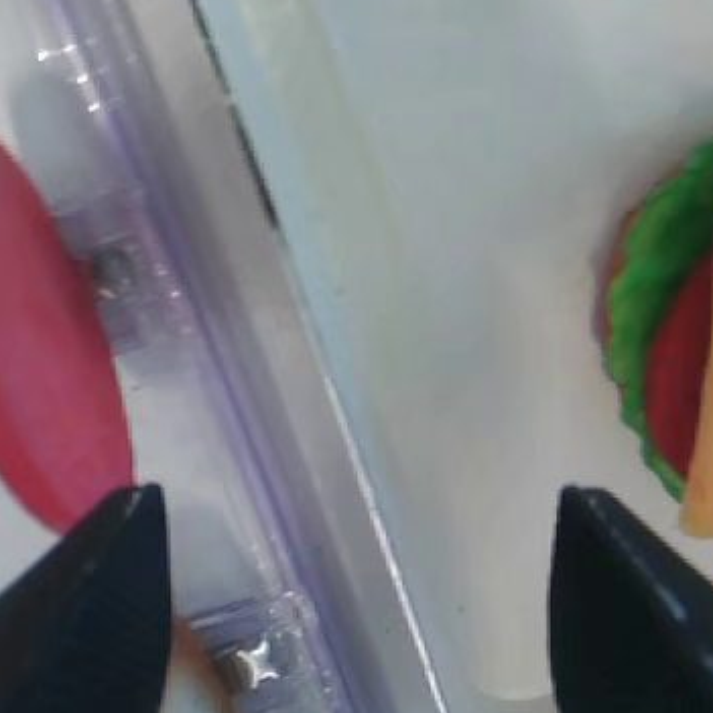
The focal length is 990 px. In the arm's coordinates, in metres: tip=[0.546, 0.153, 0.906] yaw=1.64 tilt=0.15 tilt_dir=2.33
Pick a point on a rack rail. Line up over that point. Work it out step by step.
Rack rail: pixel (143, 330)
Going straight down, the gripper lands at: (294, 276)
Error right in the image: about -0.036 m
Error up in the image: about -0.013 m
Image right, in the arm's axes = (cos(yaw), sin(yaw)) = (cos(1.64), sin(1.64)) = (-0.069, 0.998)
Image up, in the arm's axes = (-sin(yaw), cos(yaw)) = (-0.998, -0.069)
Move = error right * image right + error up * image up = -0.036 * (-0.069, 0.998) + (-0.013) * (-0.998, -0.069) = (0.015, -0.035) m
Target = tip + move = (0.546, 0.153) + (0.015, -0.035) = (0.561, 0.118) m
Length of the move = sqrt(0.015^2 + (-0.035)^2) = 0.038 m
Already lined up (within 0.02 m)? 0.038 >= 0.02, so no
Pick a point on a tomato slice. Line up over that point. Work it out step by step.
Tomato slice: pixel (19, 326)
Going straight down, the gripper lands at: (294, 276)
Error right in the image: about -0.049 m
Error up in the image: about 0.011 m (measured in the arm's xy plane; from this camera angle, the point appears below the landing spot)
Image right, in the arm's axes = (cos(yaw), sin(yaw)) = (cos(1.64), sin(1.64)) = (-0.069, 0.998)
Image up, in the arm's axes = (-sin(yaw), cos(yaw)) = (-0.998, -0.069)
Move = error right * image right + error up * image up = -0.049 * (-0.069, 0.998) + 0.011 * (-0.998, -0.069) = (-0.008, -0.050) m
Target = tip + move = (0.546, 0.153) + (-0.008, -0.050) = (0.538, 0.103) m
Length of the move = sqrt((-0.008)^2 + (-0.050)^2) = 0.051 m
Already lined up (within 0.02 m)? 0.051 >= 0.02, so no
